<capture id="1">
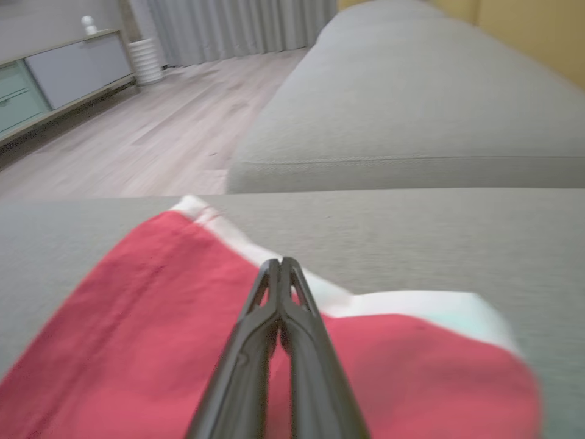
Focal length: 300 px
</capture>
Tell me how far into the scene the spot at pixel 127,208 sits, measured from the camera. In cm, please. about 29.6 centimeters
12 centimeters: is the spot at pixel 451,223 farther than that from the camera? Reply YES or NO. YES
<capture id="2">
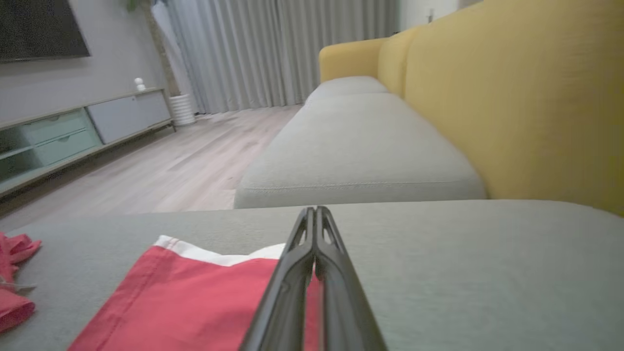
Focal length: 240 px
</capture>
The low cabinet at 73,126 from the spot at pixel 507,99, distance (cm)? about 250.9 centimeters
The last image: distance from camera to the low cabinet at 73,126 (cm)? about 170.9 centimeters
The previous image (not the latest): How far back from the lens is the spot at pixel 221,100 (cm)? about 201.7 centimeters
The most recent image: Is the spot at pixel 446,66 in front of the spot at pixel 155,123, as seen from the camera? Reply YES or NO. YES
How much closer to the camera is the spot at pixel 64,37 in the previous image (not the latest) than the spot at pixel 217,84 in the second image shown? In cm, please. 118.4 centimeters
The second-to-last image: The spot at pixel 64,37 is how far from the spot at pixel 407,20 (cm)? about 256.3 centimeters
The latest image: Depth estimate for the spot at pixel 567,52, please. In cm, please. about 32.7 centimeters
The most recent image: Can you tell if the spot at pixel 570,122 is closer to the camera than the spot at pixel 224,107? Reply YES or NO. YES
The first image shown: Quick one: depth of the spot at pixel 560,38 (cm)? about 60.6 centimeters
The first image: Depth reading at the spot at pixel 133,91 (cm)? about 274.5 centimeters
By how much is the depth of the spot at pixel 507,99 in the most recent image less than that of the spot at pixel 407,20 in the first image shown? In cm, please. 63.9 centimeters
